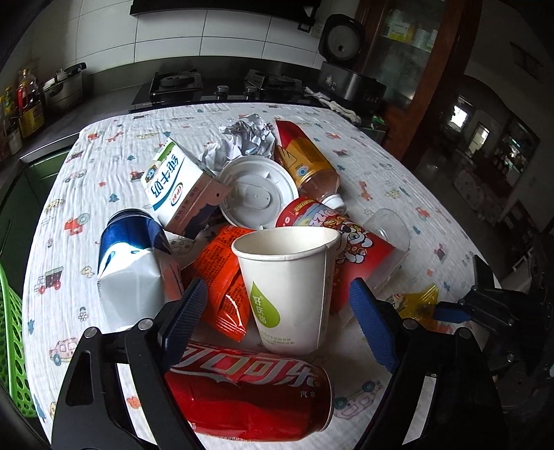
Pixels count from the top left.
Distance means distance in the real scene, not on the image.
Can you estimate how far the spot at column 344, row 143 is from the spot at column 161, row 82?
around 66.6 cm
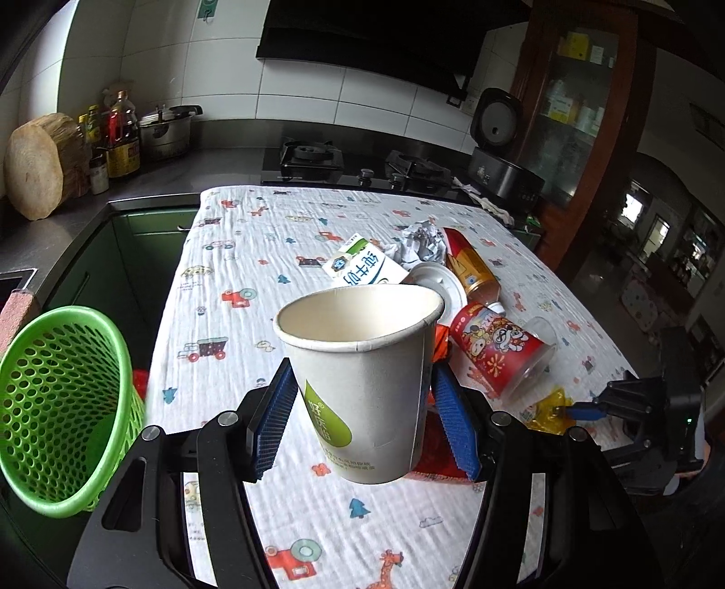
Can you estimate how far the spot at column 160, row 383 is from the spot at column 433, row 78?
around 132.3 cm
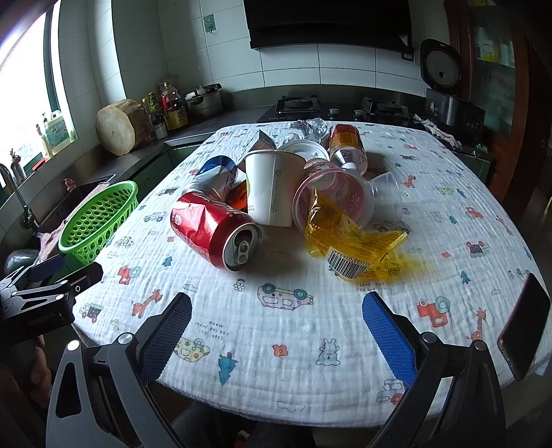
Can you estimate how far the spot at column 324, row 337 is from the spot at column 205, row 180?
around 24.2 cm
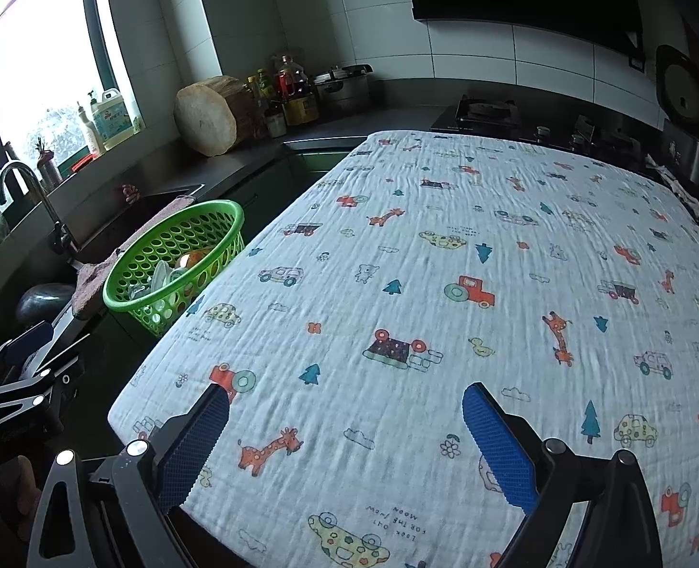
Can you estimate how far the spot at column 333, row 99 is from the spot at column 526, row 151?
around 75.9 cm
